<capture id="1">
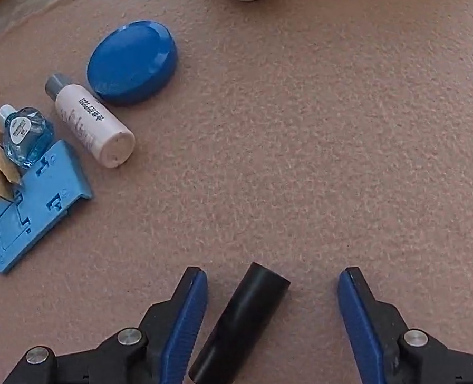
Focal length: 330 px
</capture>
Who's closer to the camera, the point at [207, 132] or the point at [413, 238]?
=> the point at [413, 238]
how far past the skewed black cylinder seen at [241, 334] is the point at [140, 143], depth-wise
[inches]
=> 1.7 inches
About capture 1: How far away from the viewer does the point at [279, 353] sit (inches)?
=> 4.6 inches
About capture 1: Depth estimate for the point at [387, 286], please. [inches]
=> 4.6 inches
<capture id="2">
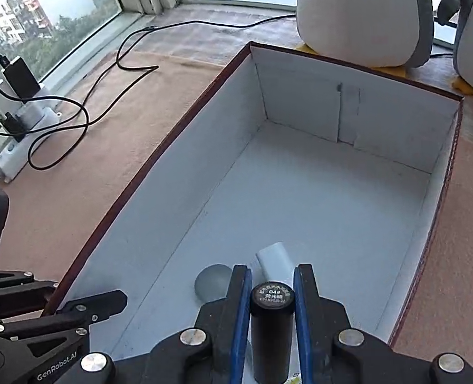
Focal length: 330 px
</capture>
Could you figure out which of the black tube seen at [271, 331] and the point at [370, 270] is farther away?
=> the point at [370, 270]
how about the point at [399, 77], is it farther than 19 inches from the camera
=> no
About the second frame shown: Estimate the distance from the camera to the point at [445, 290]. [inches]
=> 8.6 inches
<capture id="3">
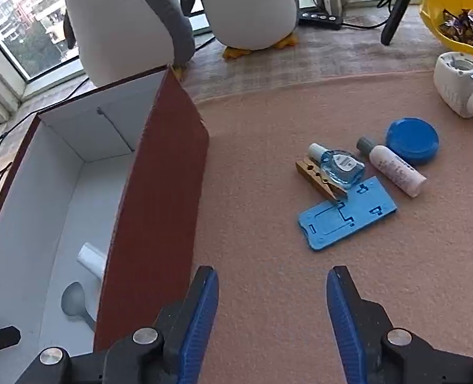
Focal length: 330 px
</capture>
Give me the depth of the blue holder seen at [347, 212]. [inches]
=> 10.0 inches
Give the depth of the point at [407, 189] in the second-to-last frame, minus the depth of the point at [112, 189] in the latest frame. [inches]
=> -3.6 inches
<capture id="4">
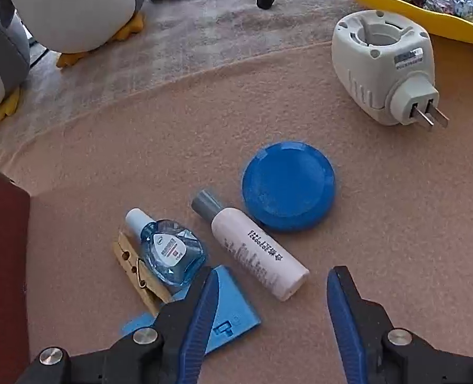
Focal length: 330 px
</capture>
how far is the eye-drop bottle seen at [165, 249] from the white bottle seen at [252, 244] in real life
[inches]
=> 1.9 inches
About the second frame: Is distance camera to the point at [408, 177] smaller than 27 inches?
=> yes
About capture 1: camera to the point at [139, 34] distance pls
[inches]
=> 6.1 inches
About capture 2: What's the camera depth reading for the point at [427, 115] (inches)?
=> 8.8 inches
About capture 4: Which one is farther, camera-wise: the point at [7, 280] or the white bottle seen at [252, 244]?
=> the point at [7, 280]
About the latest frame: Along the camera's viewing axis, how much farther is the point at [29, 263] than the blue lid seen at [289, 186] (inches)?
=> 1.7 inches
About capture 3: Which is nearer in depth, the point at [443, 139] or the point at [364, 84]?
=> the point at [443, 139]
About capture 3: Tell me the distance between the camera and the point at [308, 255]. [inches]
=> 9.9 inches
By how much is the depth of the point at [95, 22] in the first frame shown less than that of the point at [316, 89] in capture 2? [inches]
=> 3.6 inches
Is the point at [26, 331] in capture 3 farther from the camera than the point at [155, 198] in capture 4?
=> yes
